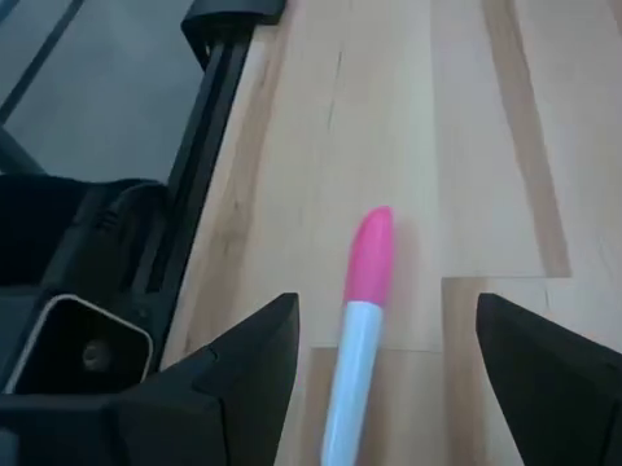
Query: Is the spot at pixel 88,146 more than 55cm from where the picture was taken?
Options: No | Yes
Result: Yes
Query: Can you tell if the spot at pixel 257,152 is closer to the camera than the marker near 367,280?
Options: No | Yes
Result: No
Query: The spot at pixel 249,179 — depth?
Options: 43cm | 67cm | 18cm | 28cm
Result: 18cm
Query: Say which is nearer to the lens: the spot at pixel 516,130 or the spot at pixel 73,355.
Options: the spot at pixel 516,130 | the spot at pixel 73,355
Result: the spot at pixel 73,355
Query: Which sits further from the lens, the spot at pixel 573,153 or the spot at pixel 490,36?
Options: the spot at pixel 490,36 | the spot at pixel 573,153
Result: the spot at pixel 490,36
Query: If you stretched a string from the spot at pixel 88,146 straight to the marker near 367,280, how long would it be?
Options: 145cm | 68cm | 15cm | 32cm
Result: 145cm
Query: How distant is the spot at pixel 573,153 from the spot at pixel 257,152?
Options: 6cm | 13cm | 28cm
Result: 13cm
